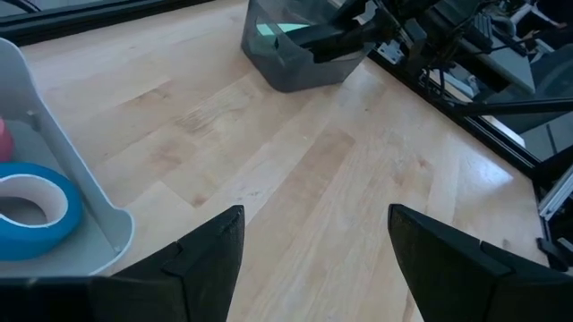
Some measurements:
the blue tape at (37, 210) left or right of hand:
left
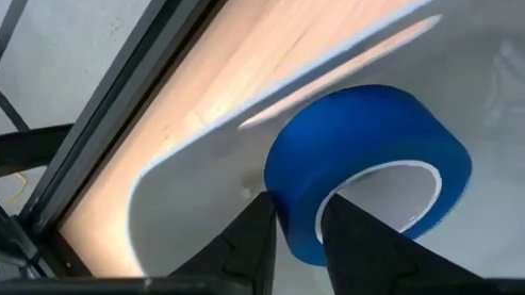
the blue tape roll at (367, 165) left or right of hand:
right
